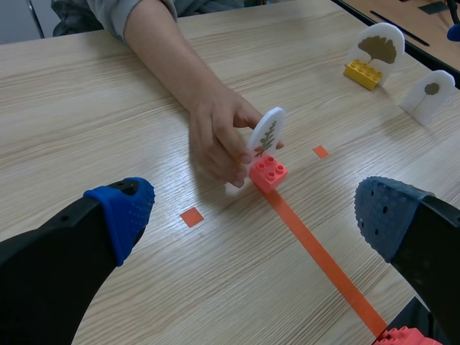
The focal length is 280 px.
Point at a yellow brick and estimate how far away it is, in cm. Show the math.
Pixel: (358, 71)
Endpoints: (348, 65), (378, 82)
Apparent size = √((378 − 348)² + (82 − 65)²) = 34 px
Real size ≈ 6.4 cm
Distance = focal length × real size ÷ apparent size = 280 × 6.4 ÷ 34 = 52.7 cm
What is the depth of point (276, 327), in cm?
27.1
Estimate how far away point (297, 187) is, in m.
0.370
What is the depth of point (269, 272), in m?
0.300
